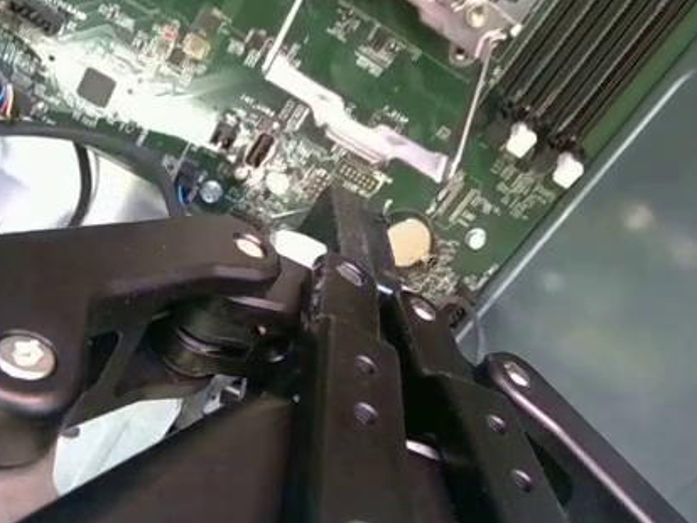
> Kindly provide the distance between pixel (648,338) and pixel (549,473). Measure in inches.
3.7 inches
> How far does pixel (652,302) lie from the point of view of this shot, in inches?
7.6 inches
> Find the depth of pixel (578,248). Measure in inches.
9.3 inches
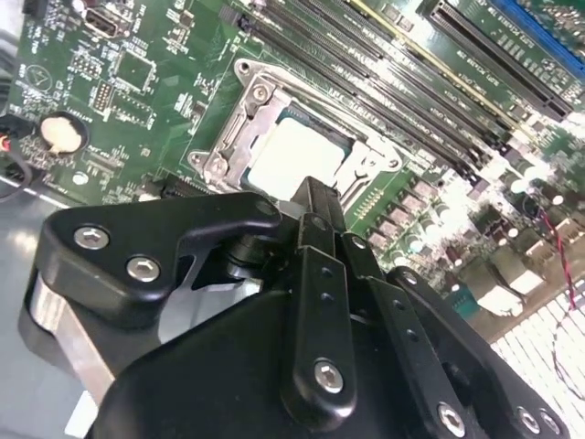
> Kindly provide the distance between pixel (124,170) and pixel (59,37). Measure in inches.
2.8 inches
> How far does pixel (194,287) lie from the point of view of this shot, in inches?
4.0 inches
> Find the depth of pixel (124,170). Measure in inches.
8.2 inches
